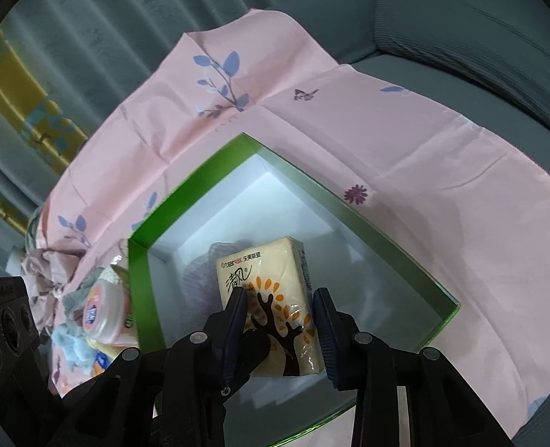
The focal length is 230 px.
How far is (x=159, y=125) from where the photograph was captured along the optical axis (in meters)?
0.470

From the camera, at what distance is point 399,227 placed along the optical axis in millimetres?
197

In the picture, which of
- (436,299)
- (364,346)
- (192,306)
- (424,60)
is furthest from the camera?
(424,60)

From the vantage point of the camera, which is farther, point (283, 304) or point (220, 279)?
point (220, 279)

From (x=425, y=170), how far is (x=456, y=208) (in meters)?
0.059

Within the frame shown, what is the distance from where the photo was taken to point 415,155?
23.7 centimetres

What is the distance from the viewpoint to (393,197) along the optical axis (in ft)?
0.713

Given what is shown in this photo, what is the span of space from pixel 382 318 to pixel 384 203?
11.5cm

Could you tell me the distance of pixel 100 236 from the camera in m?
0.539

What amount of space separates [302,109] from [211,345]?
0.401 m

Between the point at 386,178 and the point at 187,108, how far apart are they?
446mm

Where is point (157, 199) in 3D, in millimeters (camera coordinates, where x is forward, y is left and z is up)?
(423, 234, 50)

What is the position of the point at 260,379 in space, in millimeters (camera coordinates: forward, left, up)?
(168, 14, -133)

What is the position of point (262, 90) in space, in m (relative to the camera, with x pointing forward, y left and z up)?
(0.470, 0.029, 0.301)

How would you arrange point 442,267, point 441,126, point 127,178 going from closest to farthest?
point 442,267 < point 441,126 < point 127,178

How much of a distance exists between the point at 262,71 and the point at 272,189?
33.5cm

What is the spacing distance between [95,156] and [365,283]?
2.124 feet

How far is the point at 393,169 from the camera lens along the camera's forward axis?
23.7cm

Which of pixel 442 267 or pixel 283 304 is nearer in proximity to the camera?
pixel 283 304

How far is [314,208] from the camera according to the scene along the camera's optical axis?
0.770ft

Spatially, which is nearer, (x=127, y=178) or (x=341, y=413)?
(x=341, y=413)

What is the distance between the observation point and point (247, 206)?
29.0 cm

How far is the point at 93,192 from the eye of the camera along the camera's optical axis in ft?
1.579
